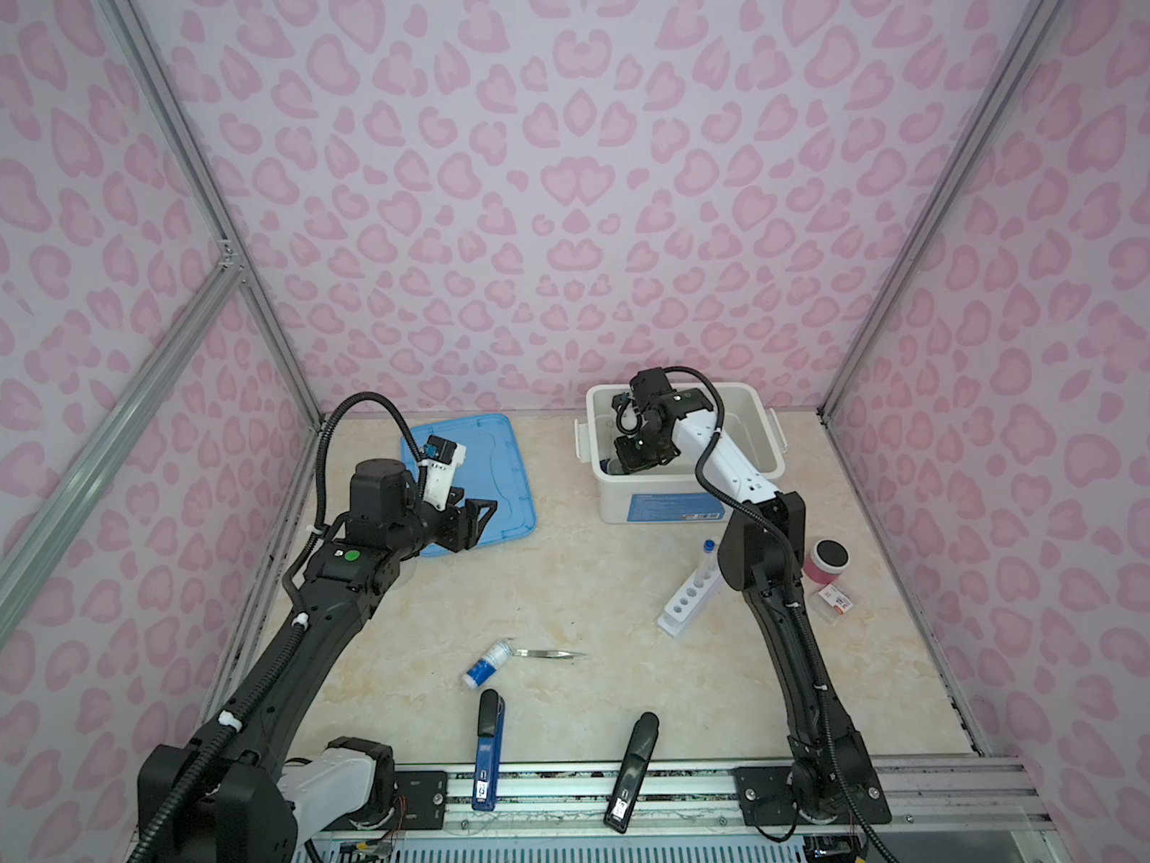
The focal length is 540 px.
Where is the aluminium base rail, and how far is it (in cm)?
(920, 790), 75.6 cm
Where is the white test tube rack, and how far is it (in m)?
(677, 613), 0.877 m
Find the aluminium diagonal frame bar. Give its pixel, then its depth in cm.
(226, 275), 89.5 cm
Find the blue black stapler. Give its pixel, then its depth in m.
(491, 703), 0.785 m
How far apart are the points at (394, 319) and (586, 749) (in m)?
0.841
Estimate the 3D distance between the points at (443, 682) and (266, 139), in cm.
88.9
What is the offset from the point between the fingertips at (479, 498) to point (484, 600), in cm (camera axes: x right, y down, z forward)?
-0.8, 18.9, 14.0
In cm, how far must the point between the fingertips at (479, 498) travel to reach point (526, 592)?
24.4
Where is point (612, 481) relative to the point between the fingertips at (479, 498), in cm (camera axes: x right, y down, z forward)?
21.3, -2.1, 12.0
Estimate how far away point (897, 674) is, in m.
0.859
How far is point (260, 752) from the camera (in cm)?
41.0
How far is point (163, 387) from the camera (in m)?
0.743
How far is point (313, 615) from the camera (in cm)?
51.0
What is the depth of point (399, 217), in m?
0.924
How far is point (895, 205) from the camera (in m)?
0.911
